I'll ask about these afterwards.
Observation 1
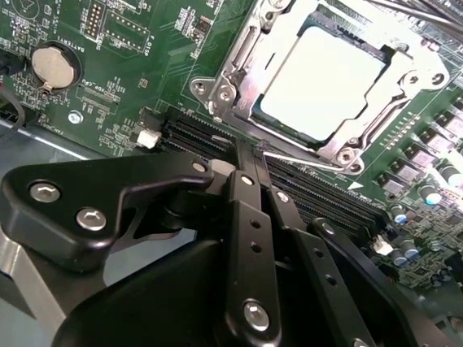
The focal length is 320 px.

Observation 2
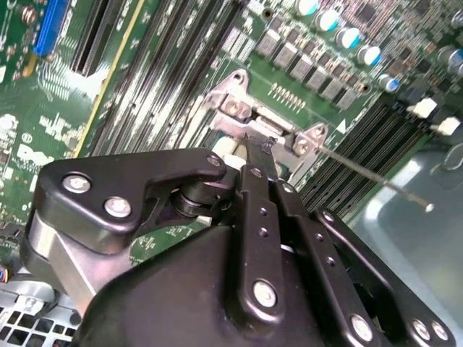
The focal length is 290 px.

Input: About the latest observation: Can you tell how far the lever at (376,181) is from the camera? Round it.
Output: Close to 0.18 m.
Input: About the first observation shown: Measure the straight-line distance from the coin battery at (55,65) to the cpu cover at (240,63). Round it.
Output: Just about 0.09 m.
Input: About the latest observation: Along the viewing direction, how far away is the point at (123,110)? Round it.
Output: 0.15 m from the camera.
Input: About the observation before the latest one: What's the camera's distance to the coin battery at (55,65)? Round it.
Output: I'd say 0.15 m.
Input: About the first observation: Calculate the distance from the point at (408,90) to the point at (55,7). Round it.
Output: Estimated: 0.16 m.
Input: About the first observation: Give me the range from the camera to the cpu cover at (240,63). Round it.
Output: I'd say 0.14 m.
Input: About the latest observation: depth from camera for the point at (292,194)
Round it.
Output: The point at (292,194) sits about 0.12 m away.
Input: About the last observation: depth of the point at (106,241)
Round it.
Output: I'd say 0.06 m.
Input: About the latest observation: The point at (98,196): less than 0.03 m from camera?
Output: no
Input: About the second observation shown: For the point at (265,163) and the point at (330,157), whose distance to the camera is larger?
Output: It's the point at (330,157).
